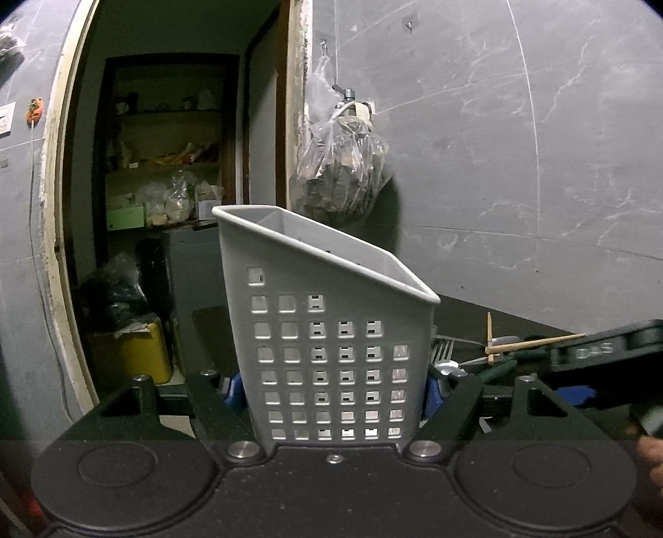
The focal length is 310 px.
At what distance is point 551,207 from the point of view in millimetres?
405

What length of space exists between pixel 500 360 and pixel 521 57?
1.695 ft

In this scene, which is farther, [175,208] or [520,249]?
[175,208]

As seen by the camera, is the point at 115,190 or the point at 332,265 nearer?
the point at 332,265

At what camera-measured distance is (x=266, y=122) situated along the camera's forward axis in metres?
1.432

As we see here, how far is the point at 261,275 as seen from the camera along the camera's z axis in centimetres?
10.1

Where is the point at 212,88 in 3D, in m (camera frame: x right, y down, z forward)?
(-0.830, -1.348, 1.674)

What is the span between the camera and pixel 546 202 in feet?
1.348

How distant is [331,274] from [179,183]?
2027 mm

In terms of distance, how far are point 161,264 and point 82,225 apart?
28.46 inches

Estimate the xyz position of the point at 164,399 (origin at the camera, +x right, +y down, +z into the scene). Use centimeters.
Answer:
(-5.8, 3.8, 8.9)

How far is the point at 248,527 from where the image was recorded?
0.036 m

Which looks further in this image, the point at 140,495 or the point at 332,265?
the point at 332,265

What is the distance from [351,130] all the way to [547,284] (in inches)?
19.73

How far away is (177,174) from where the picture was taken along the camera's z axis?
1.713m

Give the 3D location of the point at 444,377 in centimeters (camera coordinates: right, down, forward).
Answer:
(4.2, 3.5, 11.1)

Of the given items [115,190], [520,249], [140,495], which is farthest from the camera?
[115,190]

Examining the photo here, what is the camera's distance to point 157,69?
1452mm

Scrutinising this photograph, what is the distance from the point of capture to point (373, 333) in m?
0.103

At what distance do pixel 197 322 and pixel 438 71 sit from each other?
2.282ft

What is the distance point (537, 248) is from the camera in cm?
44.0

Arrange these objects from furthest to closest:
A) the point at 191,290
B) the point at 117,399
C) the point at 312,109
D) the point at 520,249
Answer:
the point at 191,290 → the point at 312,109 → the point at 520,249 → the point at 117,399

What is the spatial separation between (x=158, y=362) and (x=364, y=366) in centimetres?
167.1
